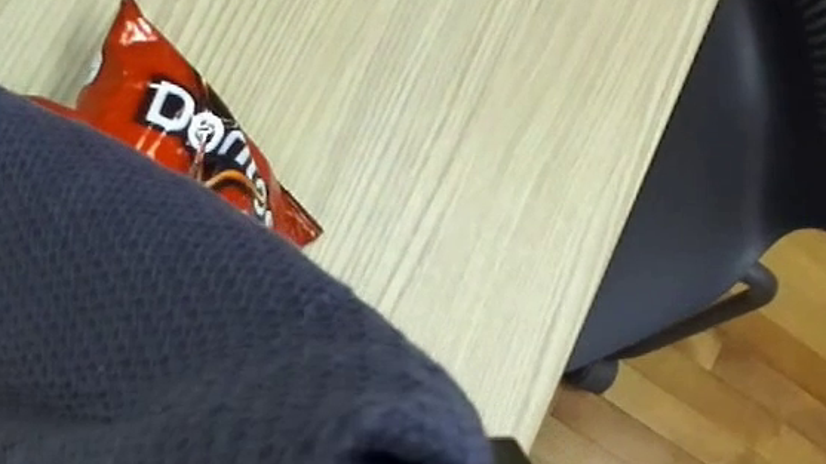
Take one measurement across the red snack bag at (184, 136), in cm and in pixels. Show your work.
True size ≈ 11.8 cm
Edge pixels: (98, 61), (307, 242)
Size in pixels = √((307 − 98)² + (242 − 61)²) = 276 px
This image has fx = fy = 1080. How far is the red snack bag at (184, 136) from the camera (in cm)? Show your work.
Distance = focal length × true size ÷ size in pixels = 1080 × 11.8 ÷ 276 = 46.2 cm
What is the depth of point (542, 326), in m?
0.545
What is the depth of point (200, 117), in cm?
43.2
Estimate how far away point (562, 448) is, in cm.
136.8
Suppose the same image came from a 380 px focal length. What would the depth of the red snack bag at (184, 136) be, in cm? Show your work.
Distance = focal length × true size ÷ size in pixels = 380 × 11.8 ÷ 276 = 16.2 cm
